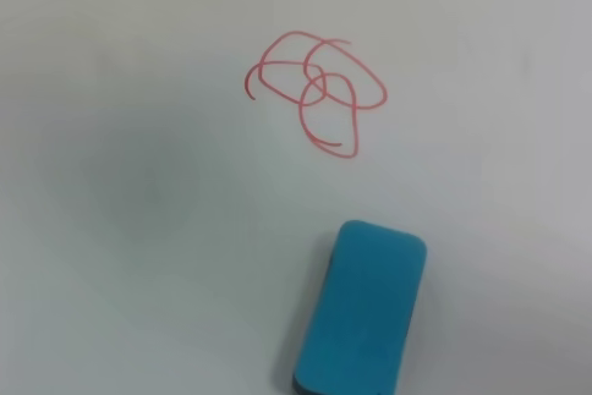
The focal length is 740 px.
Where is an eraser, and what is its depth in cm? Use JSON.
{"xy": [360, 318], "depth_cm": 39.9}
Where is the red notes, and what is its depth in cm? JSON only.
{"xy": [319, 89], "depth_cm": 48.5}
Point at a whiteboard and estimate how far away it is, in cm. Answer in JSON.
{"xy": [77, 294], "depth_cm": 41.3}
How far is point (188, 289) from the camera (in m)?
0.417
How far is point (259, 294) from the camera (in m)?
0.418
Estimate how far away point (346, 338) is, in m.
0.393
